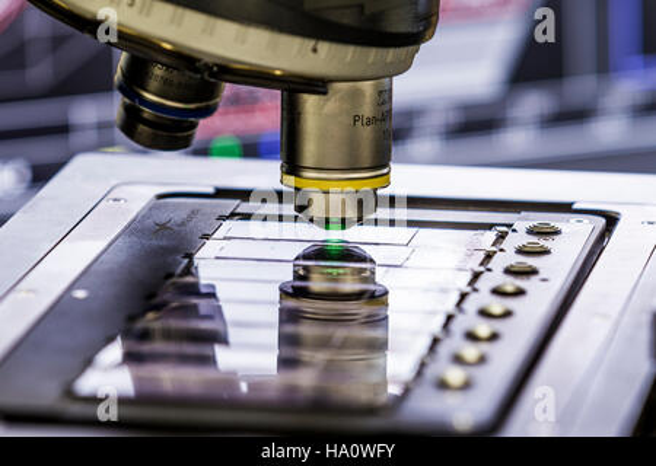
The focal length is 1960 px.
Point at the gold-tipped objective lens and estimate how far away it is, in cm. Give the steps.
Position in the image: (337, 150)
Opposite edges: (322, 224), (350, 83)
Size in the image = sqrt((350 - 322)^2 + (224 - 83)^2) = 144 px
True size ≈ 4.3 cm
Distance from the camera = focal length * true size / size in the image = 1960 * 4.3 / 144 = 58.5 cm
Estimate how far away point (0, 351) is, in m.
0.553
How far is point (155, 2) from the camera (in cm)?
54.0
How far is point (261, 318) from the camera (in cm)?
58.0
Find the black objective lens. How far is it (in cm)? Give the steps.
Position in the image: (162, 102)
Opposite edges: (117, 88), (210, 115)
Size in the image = sqrt((210 - 117)^2 + (115 - 88)^2) = 97 px
True size ≈ 3.1 cm
Distance from the camera = focal length * true size / size in the image = 1960 * 3.1 / 97 = 62.6 cm
